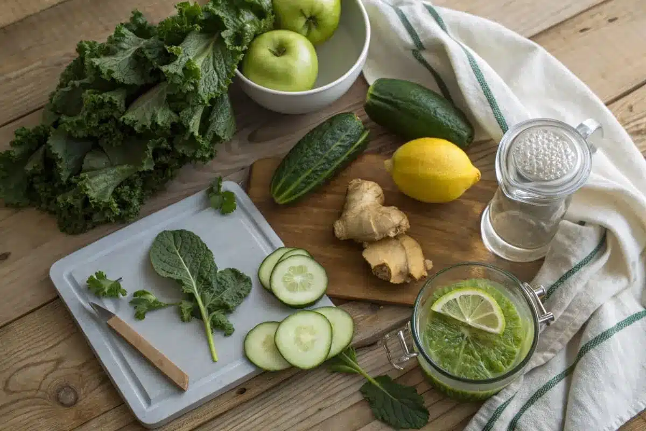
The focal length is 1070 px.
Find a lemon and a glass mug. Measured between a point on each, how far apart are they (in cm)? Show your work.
Lemon: at (432, 170), depth ≈ 100.1 cm
Glass mug: at (423, 313), depth ≈ 96.4 cm
Gap across the image ≈ 13.2 cm
Depth gap = 100.1 − 96.4 = 3.7 cm
Total distance = √(gap across the image² + depth gap²) = √(13.2² + 3.7²) = 13.7 cm
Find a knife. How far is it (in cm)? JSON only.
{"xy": [142, 346], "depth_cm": 98.0}
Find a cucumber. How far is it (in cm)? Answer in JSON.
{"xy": [416, 112], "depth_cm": 104.0}
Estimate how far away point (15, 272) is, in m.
1.032
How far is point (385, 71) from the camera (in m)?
1.117
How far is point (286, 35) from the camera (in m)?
1.023
